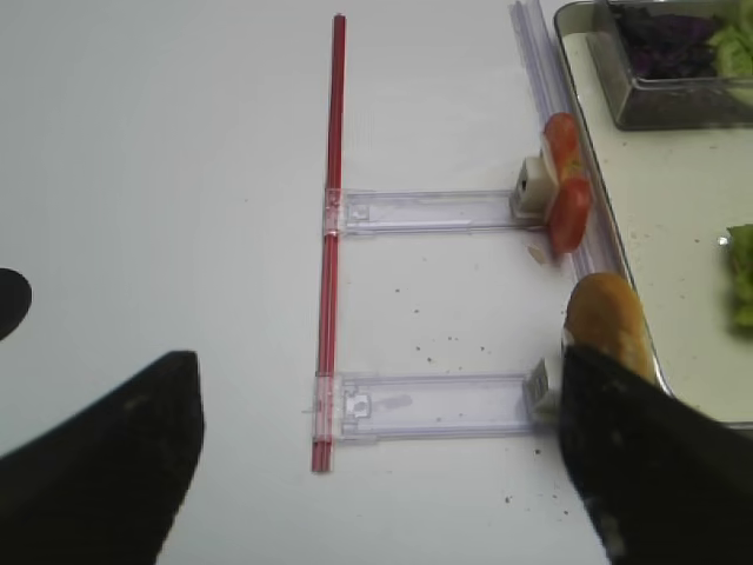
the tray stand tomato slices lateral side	right
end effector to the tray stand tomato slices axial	24.2 cm
